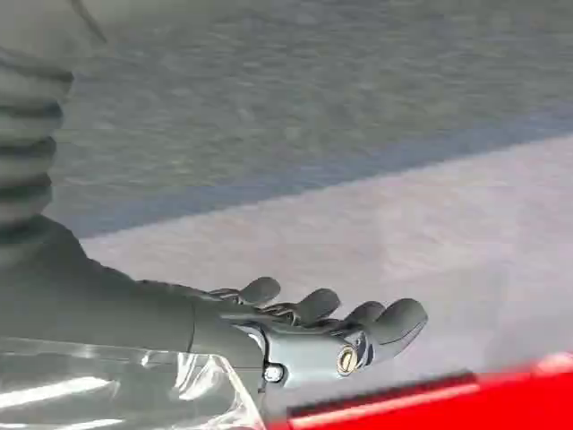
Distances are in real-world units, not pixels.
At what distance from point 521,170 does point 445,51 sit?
0.481 metres

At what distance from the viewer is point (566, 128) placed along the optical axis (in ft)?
3.452

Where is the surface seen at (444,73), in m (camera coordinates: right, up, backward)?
(0.387, 0.348, -0.926)

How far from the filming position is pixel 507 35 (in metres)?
0.882

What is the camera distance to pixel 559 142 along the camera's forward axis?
3.537 feet

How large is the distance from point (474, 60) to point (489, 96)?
4.53 inches

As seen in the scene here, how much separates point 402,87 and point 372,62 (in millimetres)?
104

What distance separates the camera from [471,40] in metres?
0.883

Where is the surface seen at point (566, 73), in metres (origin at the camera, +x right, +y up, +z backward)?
(0.721, 0.364, -0.951)

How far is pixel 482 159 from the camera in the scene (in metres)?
1.083

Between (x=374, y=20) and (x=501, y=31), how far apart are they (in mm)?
313

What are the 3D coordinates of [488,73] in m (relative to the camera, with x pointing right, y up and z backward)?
(0.505, 0.353, -0.938)

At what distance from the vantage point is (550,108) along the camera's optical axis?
1009 millimetres

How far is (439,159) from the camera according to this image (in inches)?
42.31

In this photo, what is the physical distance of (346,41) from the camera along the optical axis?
866mm

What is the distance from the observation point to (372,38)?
2.837ft
